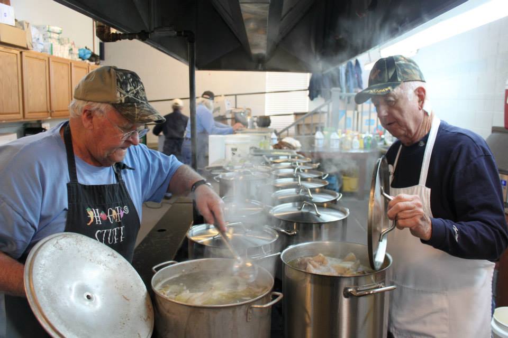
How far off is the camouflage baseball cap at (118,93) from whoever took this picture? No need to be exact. approximately 61in
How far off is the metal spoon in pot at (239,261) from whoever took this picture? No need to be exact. approximately 61in
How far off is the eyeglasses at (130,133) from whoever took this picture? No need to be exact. approximately 63in
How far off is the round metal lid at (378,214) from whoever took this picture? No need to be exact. approximately 57in
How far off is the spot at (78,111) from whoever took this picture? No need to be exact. approximately 62in
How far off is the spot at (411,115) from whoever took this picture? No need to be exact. approximately 68in
